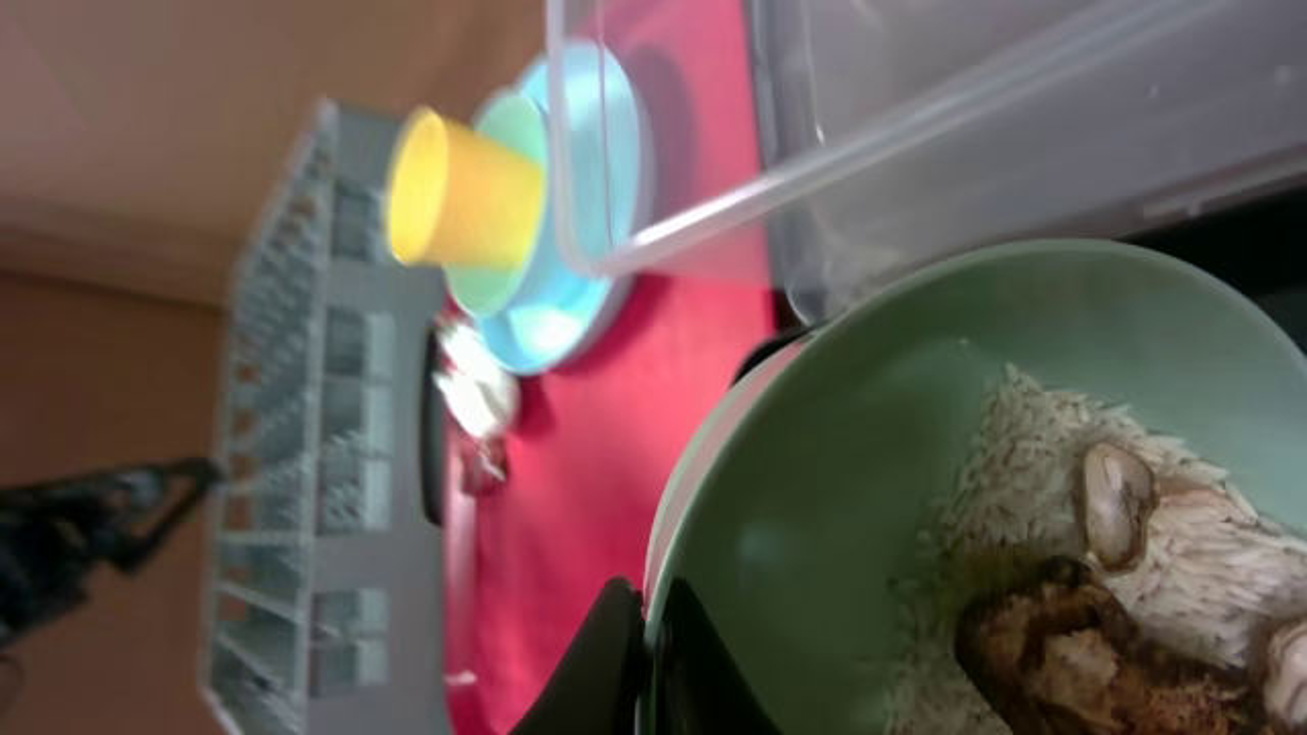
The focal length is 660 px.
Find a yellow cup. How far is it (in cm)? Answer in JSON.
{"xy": [464, 205], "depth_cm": 30.2}
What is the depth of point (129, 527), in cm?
35.9
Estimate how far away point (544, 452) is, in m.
0.379
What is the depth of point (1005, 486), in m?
0.126
